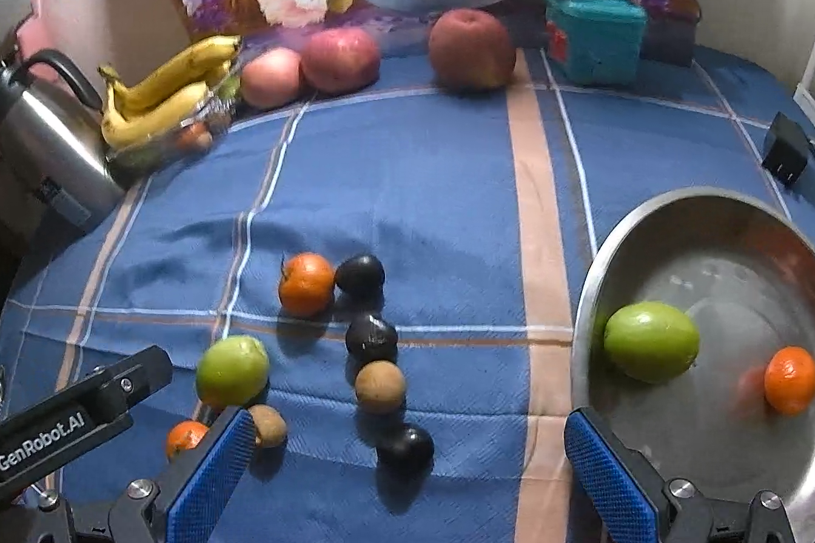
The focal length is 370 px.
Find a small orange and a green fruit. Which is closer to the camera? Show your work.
Small orange: pixel (305, 290), depth ≈ 20.4 cm
Green fruit: pixel (649, 340), depth ≈ 14.7 cm
Compare the depths: 14.7 < 20.4
Closer: green fruit
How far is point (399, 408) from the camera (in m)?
0.19
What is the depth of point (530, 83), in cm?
28.1
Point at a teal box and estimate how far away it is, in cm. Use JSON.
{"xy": [595, 33], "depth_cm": 22.0}
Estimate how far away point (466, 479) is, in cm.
16.8
